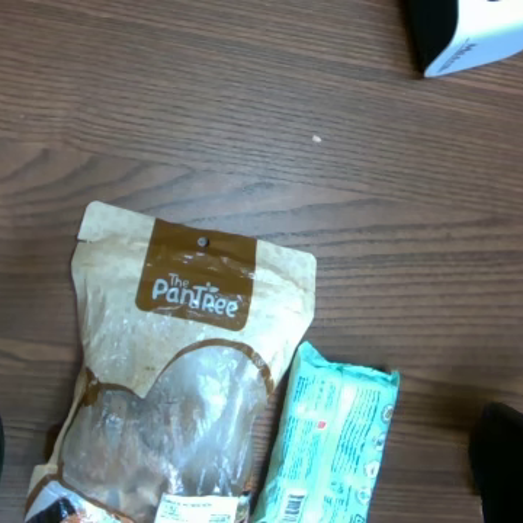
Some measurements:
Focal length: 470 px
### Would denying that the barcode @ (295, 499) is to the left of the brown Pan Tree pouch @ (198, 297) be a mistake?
no

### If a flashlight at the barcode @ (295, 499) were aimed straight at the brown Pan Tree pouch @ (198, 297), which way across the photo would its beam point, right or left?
left

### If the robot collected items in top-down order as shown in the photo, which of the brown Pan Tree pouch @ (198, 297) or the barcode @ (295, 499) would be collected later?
the barcode

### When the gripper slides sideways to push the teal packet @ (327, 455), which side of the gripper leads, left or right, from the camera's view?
right

